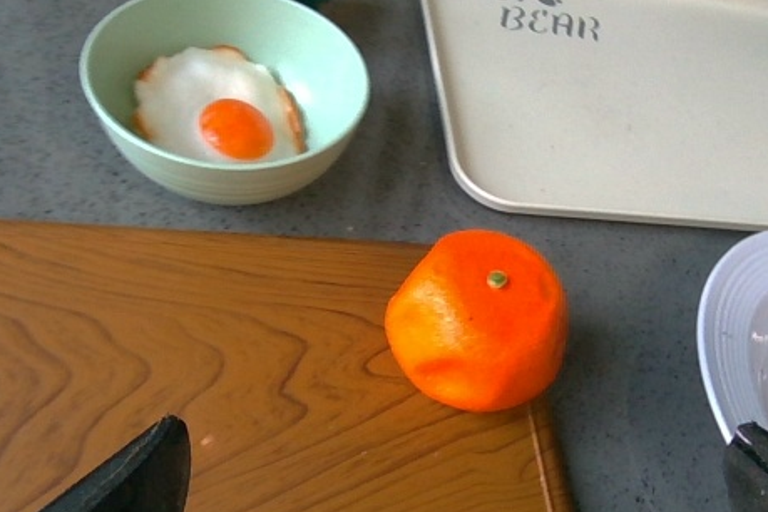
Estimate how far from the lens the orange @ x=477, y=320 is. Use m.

0.244

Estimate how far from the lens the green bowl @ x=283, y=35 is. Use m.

0.358

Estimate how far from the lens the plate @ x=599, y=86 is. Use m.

0.454

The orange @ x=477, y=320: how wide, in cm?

6.9

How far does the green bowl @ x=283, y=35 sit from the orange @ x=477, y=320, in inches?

8.2

